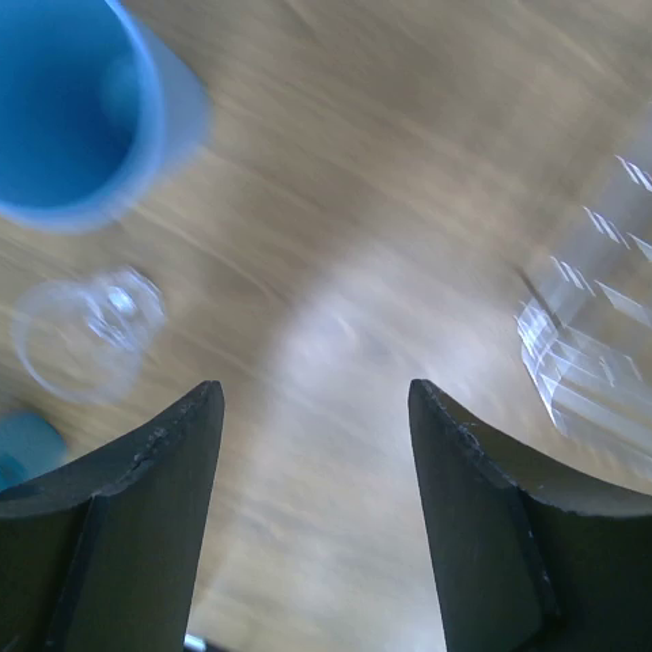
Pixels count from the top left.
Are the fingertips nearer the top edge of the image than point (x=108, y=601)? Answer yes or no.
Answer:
Yes.
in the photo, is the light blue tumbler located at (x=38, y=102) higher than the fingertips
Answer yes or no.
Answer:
Yes.
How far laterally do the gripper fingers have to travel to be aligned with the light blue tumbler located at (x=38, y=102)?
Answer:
Left: 126 millimetres.
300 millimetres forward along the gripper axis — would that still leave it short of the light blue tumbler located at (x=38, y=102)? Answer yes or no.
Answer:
No.
